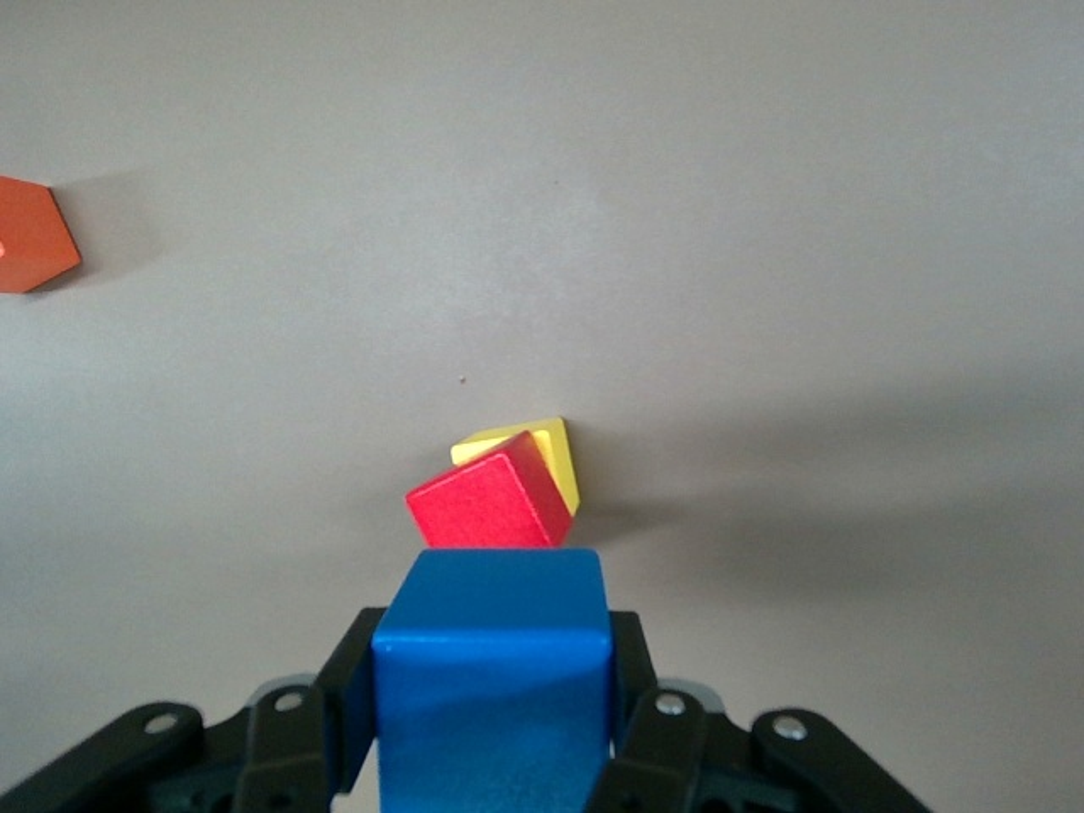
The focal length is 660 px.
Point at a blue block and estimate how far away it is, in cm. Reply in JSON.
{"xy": [492, 669], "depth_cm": 12.8}
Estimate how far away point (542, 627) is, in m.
0.131
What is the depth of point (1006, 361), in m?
0.313
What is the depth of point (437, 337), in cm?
35.7
